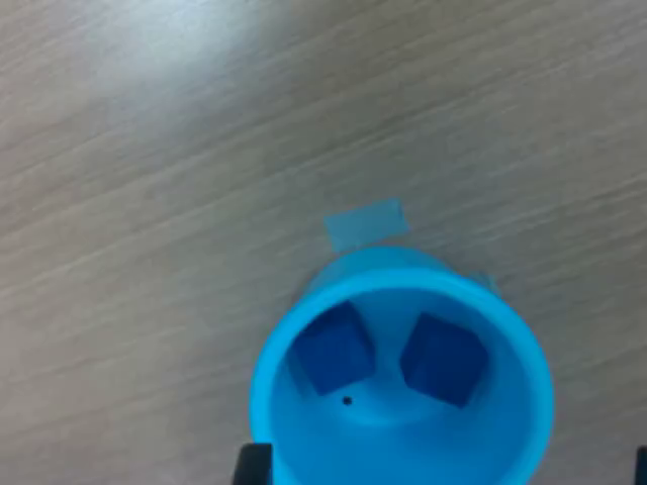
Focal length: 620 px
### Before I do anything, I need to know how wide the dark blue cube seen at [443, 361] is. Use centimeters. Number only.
3.3

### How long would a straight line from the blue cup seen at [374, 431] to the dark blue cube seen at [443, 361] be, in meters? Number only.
0.052

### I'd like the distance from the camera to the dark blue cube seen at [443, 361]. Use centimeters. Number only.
24.9

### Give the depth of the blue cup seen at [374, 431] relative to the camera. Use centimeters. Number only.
27.6

